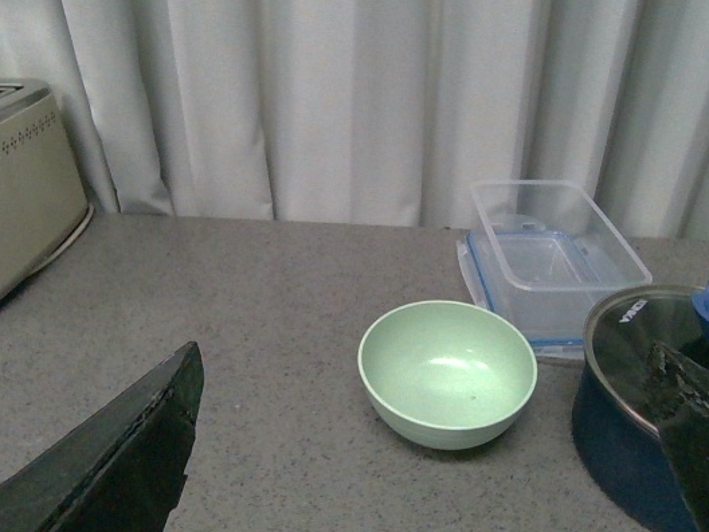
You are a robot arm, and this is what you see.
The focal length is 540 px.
Query: Not the length, the width: how wide is the green bowl at (447, 371)? A rough figure will do.
Result: Approximately 13 cm.
Query: So how far away from us is the green bowl at (447, 371) in this picture? A rough figure will do.
Result: Approximately 45 cm.
